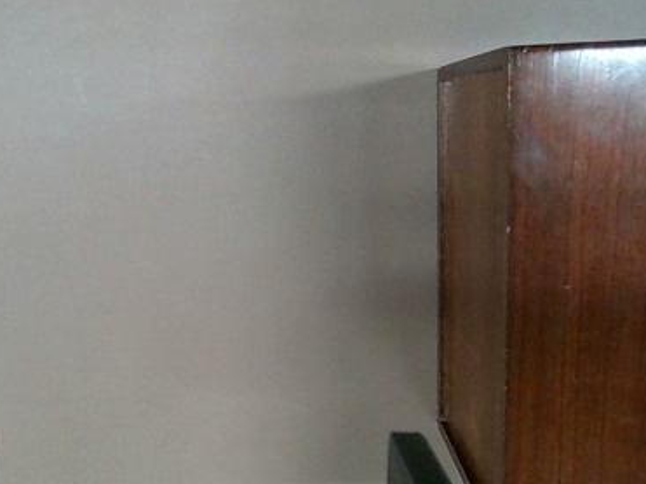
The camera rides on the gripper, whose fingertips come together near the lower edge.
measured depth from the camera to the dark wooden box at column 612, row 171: 413 millimetres.
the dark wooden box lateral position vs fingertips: Right by 244 millimetres.
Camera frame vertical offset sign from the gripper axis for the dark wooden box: Up.
